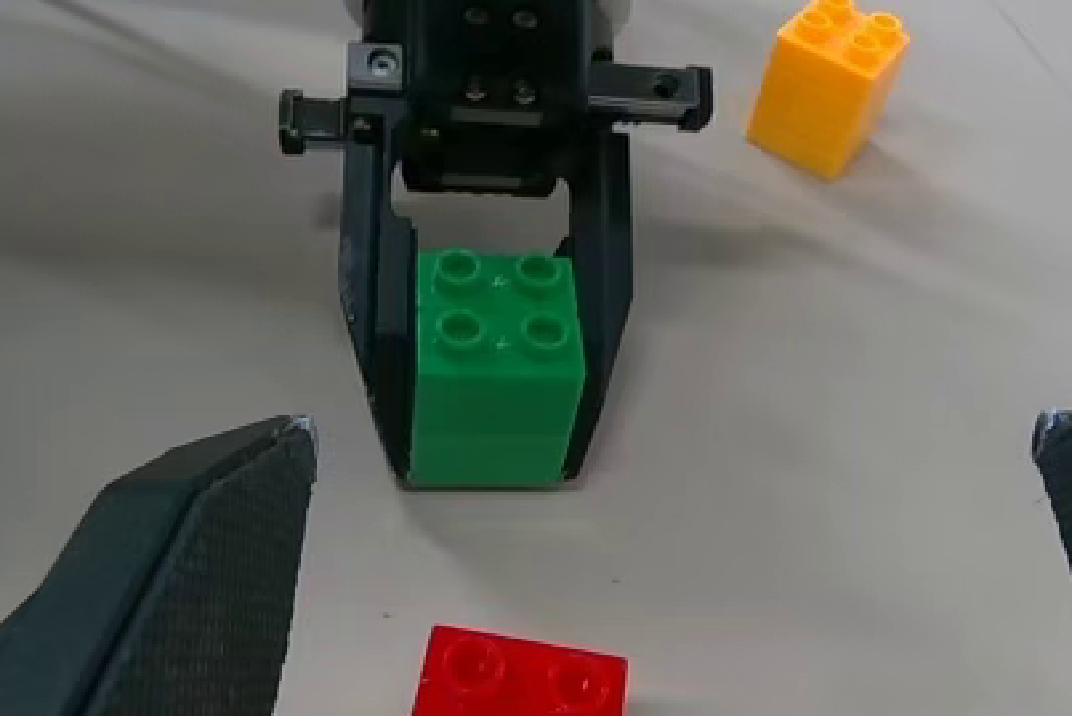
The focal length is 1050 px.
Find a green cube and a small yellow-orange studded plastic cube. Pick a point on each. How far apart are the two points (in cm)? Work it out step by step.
Green cube: at (498, 347), depth ≈ 19.8 cm
Small yellow-orange studded plastic cube: at (836, 59), depth ≈ 28.1 cm
Gap across the image ≈ 11.4 cm
Depth gap = 28.1 - 19.8 = 8.3 cm
Total distance = sqrt(gap across the image^2 + depth gap^2) = sqrt(11.4^2 + 8.3^2) = 14.1 cm
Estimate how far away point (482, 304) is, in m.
0.204
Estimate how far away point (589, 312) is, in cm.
21.7
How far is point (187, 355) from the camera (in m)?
0.230
